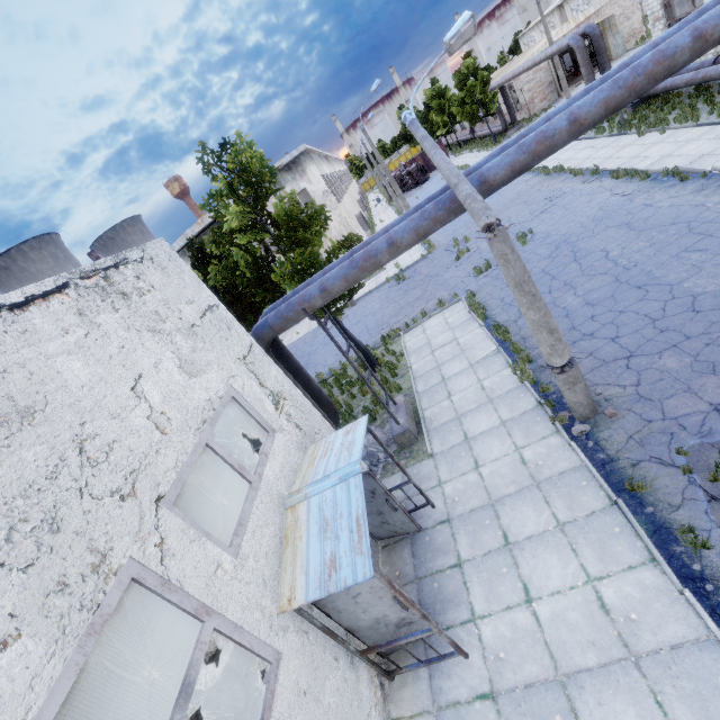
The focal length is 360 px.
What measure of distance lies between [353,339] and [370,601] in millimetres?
10077

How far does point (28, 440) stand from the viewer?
3516mm

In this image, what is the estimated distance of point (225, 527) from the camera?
11125mm

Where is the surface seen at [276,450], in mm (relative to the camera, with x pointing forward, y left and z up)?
(6883, 1602, -1731)

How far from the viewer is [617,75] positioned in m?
6.72

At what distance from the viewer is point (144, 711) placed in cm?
870

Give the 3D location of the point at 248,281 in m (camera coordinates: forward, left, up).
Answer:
(13.23, 4.12, 2.87)

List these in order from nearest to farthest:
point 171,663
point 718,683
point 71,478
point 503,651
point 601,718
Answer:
point 71,478
point 718,683
point 601,718
point 503,651
point 171,663

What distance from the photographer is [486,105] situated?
37969 mm

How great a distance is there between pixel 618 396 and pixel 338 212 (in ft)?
80.9

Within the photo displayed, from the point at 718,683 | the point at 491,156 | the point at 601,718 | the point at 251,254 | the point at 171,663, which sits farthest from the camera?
the point at 251,254

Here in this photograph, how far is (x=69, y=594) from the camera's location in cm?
319

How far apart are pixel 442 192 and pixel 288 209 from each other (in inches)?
242

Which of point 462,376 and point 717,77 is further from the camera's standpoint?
point 717,77

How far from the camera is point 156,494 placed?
4.37 m

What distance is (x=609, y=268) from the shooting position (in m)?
11.5

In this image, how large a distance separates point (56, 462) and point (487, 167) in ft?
27.6

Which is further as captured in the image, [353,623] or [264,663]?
[353,623]

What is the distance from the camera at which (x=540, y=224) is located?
17141 mm

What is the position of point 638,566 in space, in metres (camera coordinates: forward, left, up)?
(5.50, -4.25, -3.15)

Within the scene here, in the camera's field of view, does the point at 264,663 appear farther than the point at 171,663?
No

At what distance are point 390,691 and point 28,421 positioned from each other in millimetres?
6826

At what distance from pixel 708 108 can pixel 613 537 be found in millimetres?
20892
